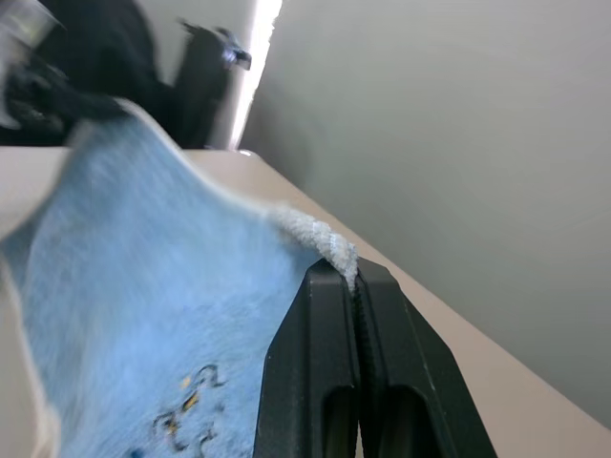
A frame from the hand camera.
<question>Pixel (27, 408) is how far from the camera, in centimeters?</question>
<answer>Around 24.4 cm.</answer>
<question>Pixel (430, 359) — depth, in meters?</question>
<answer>It's roughly 0.064 m from the lens.</answer>
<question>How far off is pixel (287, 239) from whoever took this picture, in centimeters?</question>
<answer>The camera is 10.2 cm from pixel (287, 239).</answer>
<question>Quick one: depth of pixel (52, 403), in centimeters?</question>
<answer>Depth: 24.7 cm.</answer>
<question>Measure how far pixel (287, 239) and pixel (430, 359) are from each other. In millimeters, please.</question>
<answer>That's roughly 50 mm.</answer>
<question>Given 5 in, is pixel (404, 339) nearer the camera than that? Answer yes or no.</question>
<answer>yes</answer>
